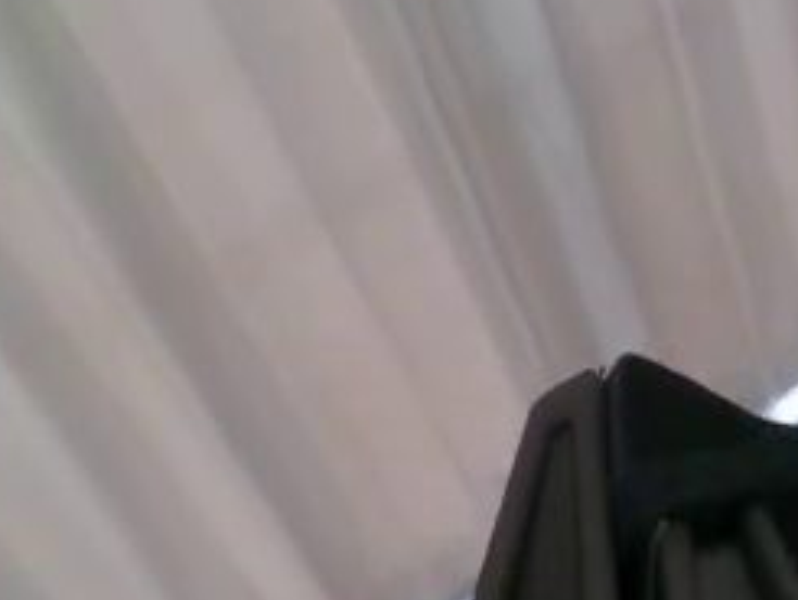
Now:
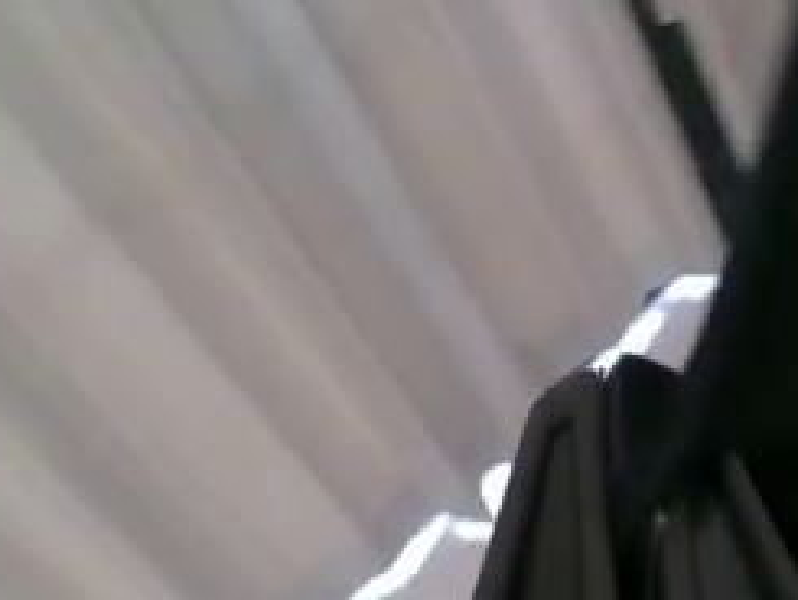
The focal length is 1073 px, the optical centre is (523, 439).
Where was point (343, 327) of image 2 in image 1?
[519, 339]
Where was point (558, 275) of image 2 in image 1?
[738, 323]
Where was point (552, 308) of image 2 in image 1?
[723, 353]
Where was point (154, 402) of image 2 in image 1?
[326, 379]
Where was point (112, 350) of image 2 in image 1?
[298, 323]
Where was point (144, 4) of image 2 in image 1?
out of view
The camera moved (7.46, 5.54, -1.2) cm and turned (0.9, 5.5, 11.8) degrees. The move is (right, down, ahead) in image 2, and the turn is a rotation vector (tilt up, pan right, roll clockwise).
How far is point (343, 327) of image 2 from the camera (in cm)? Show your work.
Same point in image 1: (519, 339)
Lens distortion: small
Without the rotation = (519, 339) rotated by (-0.9, -5.5, -11.8) degrees = (398, 369)
Disparity in x = 398 - 343 = 55 px
Pixels from centre = 398 - 523 = -125 px
Depth = (focal length * move right - pixels from centre * move ahead) / disparity = (1073 * 7.46 - (-125) * (-1.2)) / 55 = (8004.58 - 150) / 55 = 7854.58 / 55 = 142.8 cm
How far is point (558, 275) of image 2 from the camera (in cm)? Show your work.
Same point in image 1: (738, 323)
Lens distortion: small
Without the rotation = (738, 323) rotated by (-0.9, -5.5, -11.8) degrees = (607, 311)
Disparity in x = 607 - 558 = 49 px
Pixels from centre = 607 - 523 = 84 px
Depth = (focal length * move right - pixels from centre * move ahead) / disparity = (1073 * 7.46 - 84 * (-1.2)) / 49 = (8004.58 - (-100.8)) / 49 = 8105.38 / 49 = 165.4 cm
